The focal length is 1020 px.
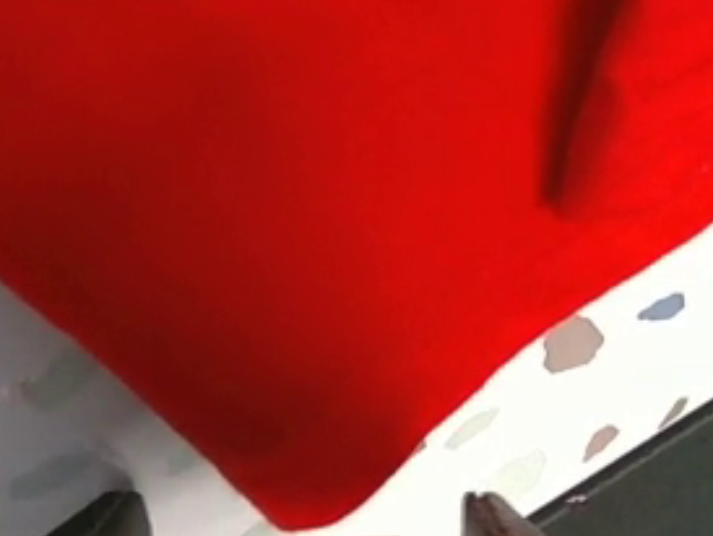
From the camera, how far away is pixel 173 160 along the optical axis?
0.109m

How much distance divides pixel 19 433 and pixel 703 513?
19.0 cm

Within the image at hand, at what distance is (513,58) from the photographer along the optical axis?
4.84 inches

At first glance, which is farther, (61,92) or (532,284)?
(532,284)

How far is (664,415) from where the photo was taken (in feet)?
0.718

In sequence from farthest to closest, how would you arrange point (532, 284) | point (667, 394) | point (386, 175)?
point (667, 394)
point (532, 284)
point (386, 175)

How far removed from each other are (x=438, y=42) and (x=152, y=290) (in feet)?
0.142

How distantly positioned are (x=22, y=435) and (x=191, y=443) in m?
0.024

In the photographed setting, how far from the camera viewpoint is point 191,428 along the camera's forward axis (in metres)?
0.138

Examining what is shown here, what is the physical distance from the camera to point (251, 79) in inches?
4.24

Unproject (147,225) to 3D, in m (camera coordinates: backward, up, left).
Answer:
(-0.113, 0.005, 0.023)

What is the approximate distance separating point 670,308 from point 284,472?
8.1cm

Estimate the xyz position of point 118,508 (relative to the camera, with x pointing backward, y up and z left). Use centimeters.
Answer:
(-12.7, -3.1, 3.0)

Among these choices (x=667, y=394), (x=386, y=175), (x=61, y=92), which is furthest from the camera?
(x=667, y=394)

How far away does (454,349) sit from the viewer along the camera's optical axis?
15.5cm

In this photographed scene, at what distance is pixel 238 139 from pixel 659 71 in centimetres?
5.4

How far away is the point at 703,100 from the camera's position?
0.444 feet

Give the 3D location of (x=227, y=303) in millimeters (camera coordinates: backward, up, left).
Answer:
(-127, -4, 16)

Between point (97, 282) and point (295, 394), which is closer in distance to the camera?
point (97, 282)

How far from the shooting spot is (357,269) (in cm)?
13.4

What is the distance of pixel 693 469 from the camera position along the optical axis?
23.7 centimetres

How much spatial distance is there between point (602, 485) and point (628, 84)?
120mm

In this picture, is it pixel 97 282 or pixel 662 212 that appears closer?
pixel 97 282
